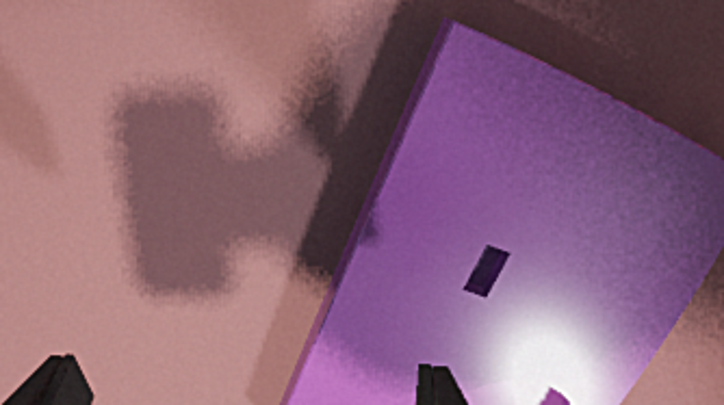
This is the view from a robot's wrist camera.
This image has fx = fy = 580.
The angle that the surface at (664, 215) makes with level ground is 0 degrees.
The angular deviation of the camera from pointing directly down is 21 degrees.
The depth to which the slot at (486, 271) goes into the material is 6 millimetres.
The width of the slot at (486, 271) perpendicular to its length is 6 millimetres.
